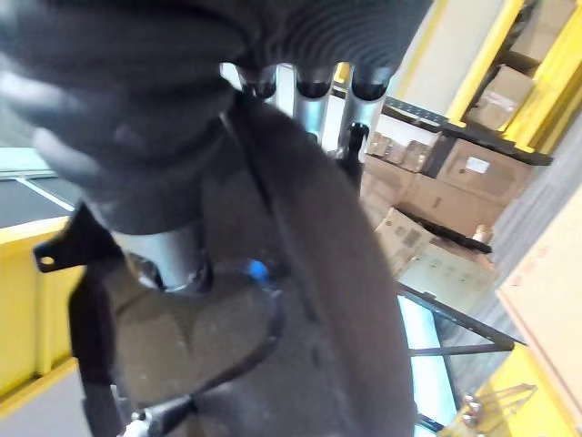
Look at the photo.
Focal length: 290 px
[request] Could you figure out which of the spot at (155, 242) and the spot at (89, 263) is farther away? Answer in a sentence.
[reply] Between the spot at (155, 242) and the spot at (89, 263), the greater distance from the camera belongs to the spot at (89, 263).
[request] Estimate depth: the spot at (258, 139). In millimetres, please. Answer in a sentence.
[reply] The camera is separated from the spot at (258, 139) by 74 mm.
[request] Say which is more distant from the camera: the spot at (244, 116) or the spot at (184, 86). Answer in a sentence.
[reply] Of the spot at (244, 116) and the spot at (184, 86), the camera is farther from the spot at (244, 116).
